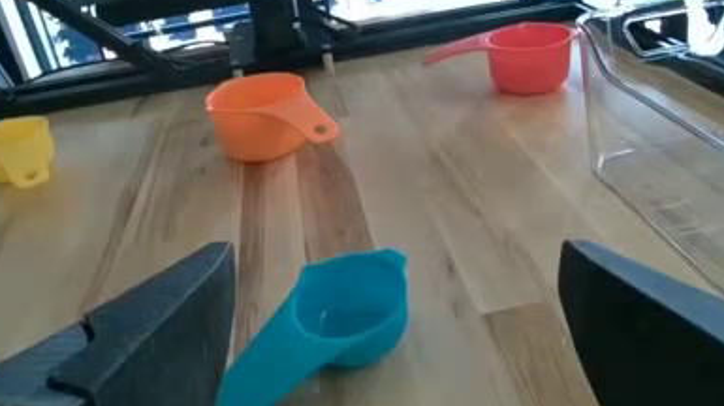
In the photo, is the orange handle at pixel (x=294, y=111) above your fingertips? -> Yes
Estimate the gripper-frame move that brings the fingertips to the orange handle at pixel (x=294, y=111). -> Left by 0.053 m, down by 0.081 m, forward by 0.382 m
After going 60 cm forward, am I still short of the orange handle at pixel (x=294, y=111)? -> No
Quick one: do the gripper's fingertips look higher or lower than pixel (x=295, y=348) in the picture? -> Higher
